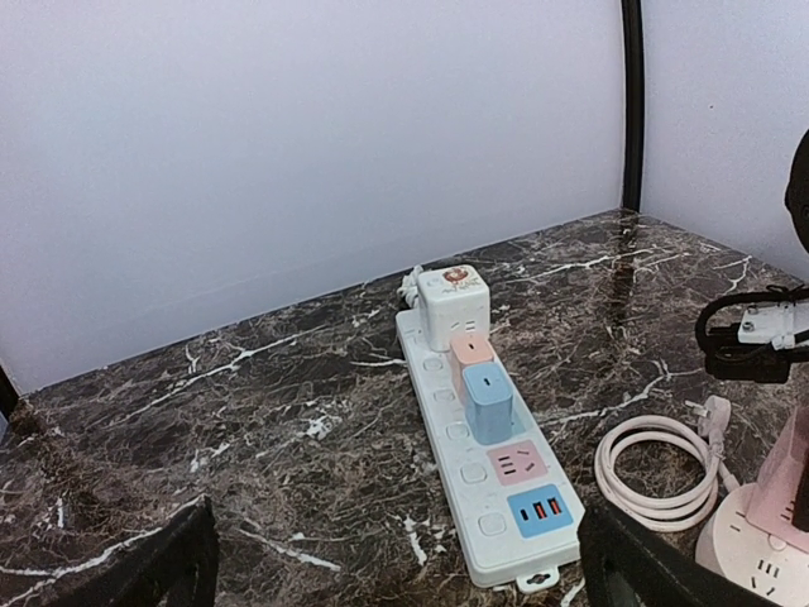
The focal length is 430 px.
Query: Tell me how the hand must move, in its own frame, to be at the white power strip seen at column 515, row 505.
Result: Right by 72 mm, down by 126 mm and forward by 110 mm.
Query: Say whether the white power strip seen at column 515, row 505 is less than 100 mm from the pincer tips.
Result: Nope.
